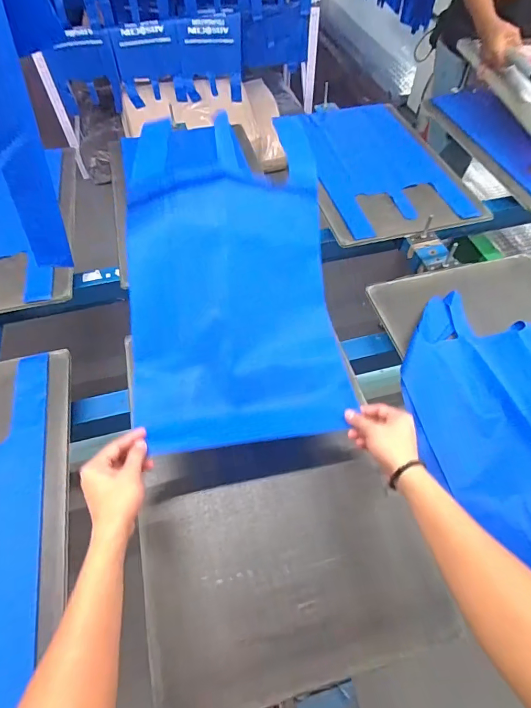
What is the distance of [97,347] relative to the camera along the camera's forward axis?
983 millimetres

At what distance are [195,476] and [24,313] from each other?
55.8 centimetres

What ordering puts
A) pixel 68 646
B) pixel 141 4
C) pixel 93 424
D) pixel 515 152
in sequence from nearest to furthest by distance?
pixel 68 646 → pixel 93 424 → pixel 515 152 → pixel 141 4

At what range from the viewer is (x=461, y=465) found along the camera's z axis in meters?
0.623

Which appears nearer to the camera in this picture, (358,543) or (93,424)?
(358,543)

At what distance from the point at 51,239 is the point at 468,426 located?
0.712 metres

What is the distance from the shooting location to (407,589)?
1.794 ft

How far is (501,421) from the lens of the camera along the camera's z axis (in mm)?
633

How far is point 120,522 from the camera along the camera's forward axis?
443mm

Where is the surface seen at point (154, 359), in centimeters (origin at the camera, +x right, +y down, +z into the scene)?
(-17.0, 0.8, 60.7)

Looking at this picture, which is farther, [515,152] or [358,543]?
[515,152]

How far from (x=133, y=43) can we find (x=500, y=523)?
2.558m

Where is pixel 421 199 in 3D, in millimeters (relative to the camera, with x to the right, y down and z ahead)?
(405, -401, 1025)

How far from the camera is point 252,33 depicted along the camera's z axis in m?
2.161

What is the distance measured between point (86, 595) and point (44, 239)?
474mm

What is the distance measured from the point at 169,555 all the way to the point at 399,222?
3.006 ft

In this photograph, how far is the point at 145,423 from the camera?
0.579 metres

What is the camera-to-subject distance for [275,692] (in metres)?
0.482

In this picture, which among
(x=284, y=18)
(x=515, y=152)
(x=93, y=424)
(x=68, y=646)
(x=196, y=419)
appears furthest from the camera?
(x=284, y=18)

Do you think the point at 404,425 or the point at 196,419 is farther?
the point at 196,419

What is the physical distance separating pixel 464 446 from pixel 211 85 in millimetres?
2363

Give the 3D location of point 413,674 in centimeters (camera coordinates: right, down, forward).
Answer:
(30.4, 65.6, 80.8)

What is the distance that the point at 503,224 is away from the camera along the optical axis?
112.3 centimetres
